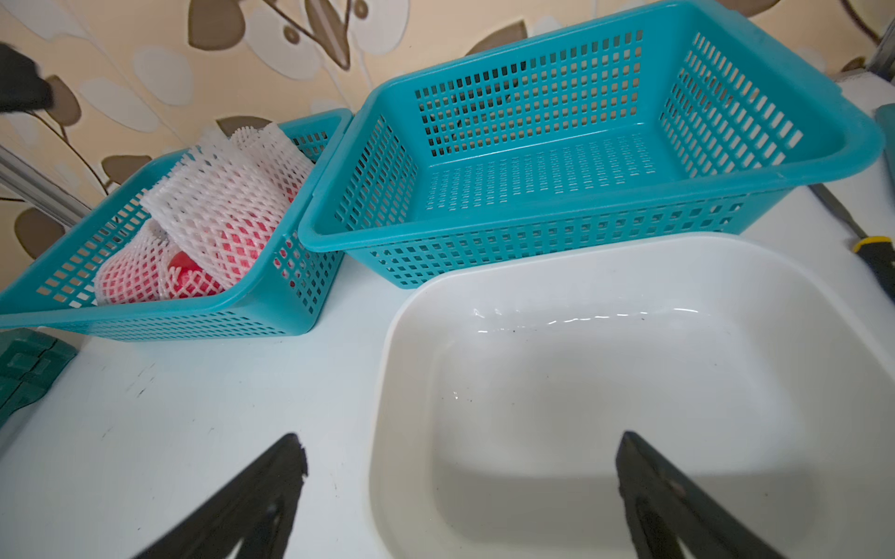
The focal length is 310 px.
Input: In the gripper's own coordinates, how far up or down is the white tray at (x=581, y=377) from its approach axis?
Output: It's 7.2 cm down.
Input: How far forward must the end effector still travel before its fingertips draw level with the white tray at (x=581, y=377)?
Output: About 10.7 cm along the axis.
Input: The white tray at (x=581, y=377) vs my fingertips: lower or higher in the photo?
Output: The white tray at (x=581, y=377) is higher in the photo.
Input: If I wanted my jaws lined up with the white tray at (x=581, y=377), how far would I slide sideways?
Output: 8.9 cm to the right, roughly.
